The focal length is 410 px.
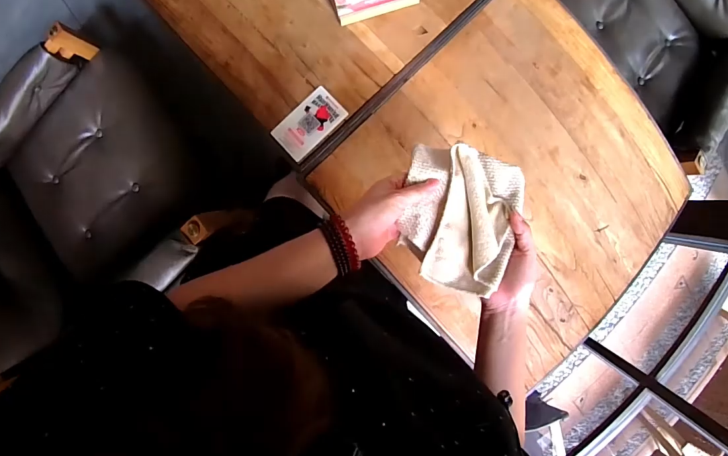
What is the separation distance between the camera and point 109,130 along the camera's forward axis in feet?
2.939

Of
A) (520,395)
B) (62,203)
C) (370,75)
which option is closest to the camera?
(520,395)

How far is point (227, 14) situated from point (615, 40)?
3.385 feet

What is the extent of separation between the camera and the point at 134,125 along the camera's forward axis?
911mm

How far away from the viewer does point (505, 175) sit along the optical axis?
46.3cm

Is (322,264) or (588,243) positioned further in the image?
(588,243)

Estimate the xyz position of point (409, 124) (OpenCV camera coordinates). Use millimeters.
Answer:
(79, -171, 670)

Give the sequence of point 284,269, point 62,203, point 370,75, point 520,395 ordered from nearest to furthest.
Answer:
point 284,269 → point 520,395 → point 370,75 → point 62,203

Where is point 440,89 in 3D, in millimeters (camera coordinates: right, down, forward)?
(137, -231, 665)

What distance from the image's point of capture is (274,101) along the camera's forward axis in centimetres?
66.1

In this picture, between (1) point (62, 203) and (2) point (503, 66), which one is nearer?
(2) point (503, 66)

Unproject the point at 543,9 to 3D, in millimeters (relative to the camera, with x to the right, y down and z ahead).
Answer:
(375, -403, 665)

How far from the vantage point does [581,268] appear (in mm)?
715

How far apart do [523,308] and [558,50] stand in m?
0.517

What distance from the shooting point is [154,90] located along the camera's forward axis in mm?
950

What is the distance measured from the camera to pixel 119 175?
0.905 metres

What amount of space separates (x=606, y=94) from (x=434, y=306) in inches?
20.88

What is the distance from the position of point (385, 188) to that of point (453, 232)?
91mm

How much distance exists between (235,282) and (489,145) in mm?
500

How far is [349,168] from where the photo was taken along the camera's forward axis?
2.205 feet

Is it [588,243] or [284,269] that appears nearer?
[284,269]

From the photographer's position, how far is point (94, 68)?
0.865 m

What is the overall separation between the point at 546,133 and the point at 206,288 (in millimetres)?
624
